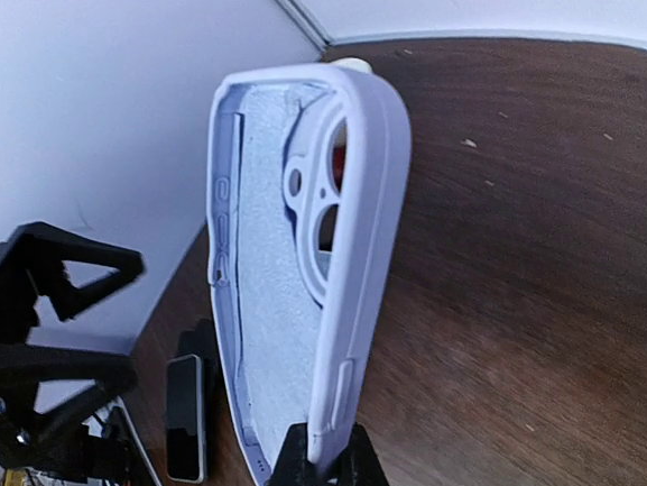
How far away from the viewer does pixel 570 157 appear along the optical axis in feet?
0.920

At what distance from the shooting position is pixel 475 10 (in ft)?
1.327

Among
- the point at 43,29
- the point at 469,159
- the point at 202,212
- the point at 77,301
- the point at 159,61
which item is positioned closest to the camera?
the point at 77,301

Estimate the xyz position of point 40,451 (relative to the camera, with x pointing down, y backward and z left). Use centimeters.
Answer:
(9.2, -11.8, 12.5)

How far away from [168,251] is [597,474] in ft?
2.018

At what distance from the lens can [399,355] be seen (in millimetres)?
300

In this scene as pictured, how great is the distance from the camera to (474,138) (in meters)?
0.352

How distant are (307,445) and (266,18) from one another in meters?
0.689

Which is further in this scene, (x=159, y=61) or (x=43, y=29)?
(x=159, y=61)

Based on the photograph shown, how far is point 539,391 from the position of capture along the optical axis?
0.221 m

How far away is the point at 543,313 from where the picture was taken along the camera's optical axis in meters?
0.245

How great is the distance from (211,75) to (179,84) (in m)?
0.057

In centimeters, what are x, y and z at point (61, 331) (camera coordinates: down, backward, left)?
(14.0, -49.1, 41.4)

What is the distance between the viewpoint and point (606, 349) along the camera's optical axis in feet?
0.670

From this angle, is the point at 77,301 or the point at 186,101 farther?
the point at 186,101

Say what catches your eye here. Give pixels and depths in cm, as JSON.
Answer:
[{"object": "case", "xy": [299, 277], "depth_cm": 8.2}, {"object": "phone", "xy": [187, 416], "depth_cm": 37.7}]

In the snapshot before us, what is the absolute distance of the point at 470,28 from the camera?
0.436 metres

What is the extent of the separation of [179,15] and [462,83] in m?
0.439
